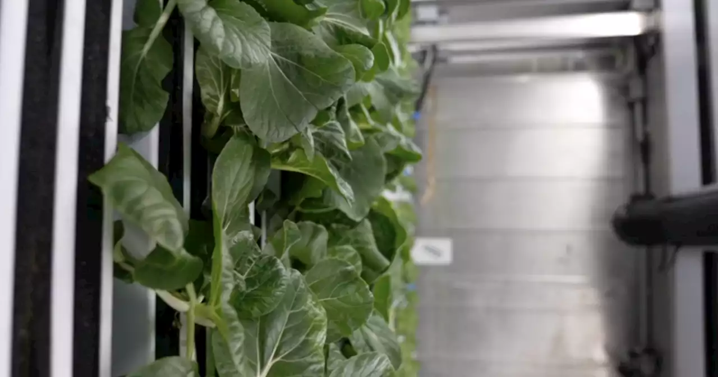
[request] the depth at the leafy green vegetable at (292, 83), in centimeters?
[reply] 76.2 centimeters
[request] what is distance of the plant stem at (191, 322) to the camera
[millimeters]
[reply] 741 millimeters
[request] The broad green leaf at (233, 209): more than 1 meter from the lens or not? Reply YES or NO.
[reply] NO
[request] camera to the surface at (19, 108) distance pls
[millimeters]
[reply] 618 millimeters
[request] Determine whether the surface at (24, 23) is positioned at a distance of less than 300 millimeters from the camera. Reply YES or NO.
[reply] NO
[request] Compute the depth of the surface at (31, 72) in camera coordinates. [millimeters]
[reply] 628 millimeters
